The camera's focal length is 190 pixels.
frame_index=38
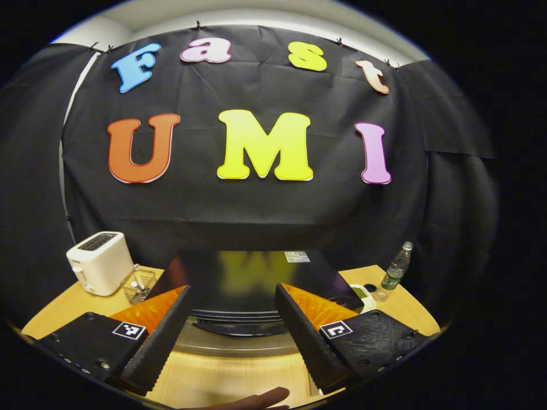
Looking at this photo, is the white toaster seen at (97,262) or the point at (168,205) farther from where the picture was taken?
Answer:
point at (168,205)
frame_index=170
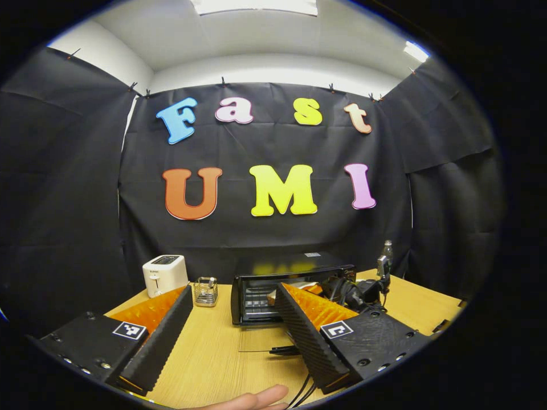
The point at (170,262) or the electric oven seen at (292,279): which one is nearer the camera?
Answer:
electric oven seen at (292,279)
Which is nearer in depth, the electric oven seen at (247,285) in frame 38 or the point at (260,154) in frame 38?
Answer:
electric oven seen at (247,285) in frame 38
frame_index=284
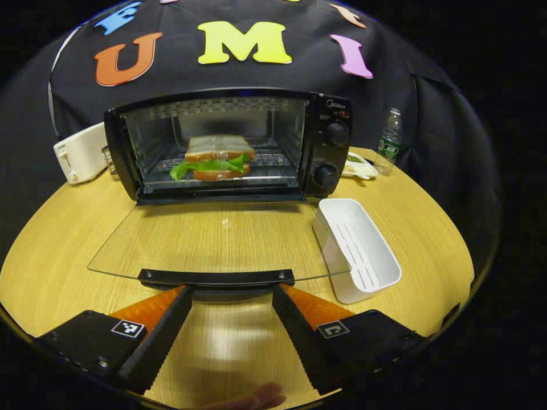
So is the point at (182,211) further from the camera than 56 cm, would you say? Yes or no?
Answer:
no
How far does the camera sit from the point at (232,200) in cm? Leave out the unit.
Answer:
29.5
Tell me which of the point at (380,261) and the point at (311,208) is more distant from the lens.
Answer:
point at (311,208)
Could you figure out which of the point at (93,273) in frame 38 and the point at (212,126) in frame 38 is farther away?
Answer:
point at (212,126) in frame 38
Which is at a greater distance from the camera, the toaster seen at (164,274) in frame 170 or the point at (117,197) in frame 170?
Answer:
point at (117,197) in frame 170
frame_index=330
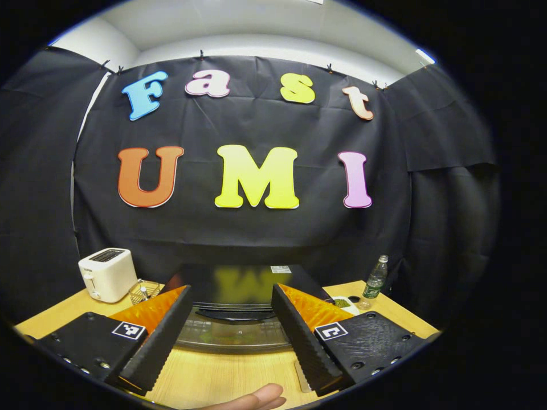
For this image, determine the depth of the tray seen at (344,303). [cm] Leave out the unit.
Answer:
49.7
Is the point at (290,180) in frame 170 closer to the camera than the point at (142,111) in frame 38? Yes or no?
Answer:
no
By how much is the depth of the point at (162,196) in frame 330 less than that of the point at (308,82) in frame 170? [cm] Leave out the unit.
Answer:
49.0
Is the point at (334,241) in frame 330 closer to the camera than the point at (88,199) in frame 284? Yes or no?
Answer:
no
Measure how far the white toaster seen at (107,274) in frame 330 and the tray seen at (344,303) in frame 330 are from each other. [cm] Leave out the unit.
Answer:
75.3
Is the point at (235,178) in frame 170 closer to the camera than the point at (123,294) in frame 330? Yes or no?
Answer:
no
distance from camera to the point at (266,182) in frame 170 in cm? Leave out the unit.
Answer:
93.7
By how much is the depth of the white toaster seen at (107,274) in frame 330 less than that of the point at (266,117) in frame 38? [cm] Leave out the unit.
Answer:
27.7
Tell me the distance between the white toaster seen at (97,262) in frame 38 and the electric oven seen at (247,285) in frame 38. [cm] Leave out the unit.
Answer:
39.3
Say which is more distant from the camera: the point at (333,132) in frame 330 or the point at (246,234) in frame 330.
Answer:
point at (333,132) in frame 330
